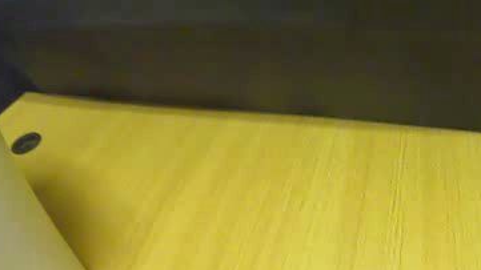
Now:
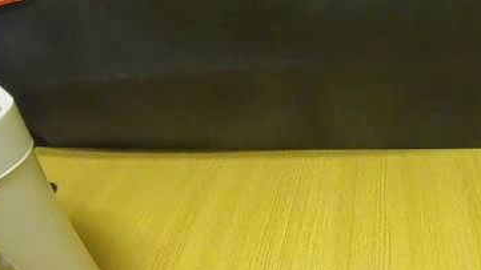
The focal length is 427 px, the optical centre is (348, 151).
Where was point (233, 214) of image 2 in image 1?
[228, 186]
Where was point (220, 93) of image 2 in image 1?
[227, 48]
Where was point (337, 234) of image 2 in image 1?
[342, 220]
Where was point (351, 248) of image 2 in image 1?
[356, 237]
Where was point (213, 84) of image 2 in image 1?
[220, 37]
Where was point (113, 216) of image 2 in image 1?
[97, 176]
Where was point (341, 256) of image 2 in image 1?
[344, 246]
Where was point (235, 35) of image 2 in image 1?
out of view
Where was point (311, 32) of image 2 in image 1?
out of view
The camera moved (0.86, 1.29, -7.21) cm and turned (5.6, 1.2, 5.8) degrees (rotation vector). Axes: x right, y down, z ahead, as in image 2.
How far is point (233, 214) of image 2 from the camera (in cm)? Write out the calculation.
Match in image 1: (228, 186)
Lens distortion: too large to triangulate
Depth: about 55.7 cm
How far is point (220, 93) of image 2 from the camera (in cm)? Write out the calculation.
Match in image 1: (227, 48)
Lens distortion: too large to triangulate
Depth: about 57.6 cm
